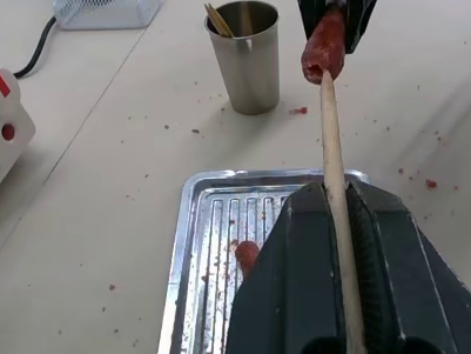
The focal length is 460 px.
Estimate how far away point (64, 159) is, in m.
0.39
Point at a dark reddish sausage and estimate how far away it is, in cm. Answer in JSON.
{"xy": [323, 54], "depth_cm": 16.3}
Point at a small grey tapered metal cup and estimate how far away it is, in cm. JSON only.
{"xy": [248, 55], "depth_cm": 36.4}
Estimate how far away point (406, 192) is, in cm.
33.1
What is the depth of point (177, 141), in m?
0.39
